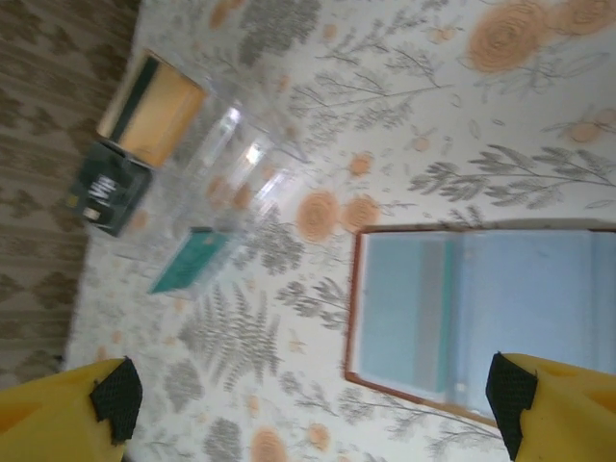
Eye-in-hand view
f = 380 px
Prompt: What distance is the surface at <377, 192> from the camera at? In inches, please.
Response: 10.5

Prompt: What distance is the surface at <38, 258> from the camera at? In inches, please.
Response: 25.3

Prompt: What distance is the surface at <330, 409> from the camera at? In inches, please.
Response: 10.4

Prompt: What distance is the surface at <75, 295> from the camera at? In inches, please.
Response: 27.2

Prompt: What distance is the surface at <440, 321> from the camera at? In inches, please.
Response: 8.4

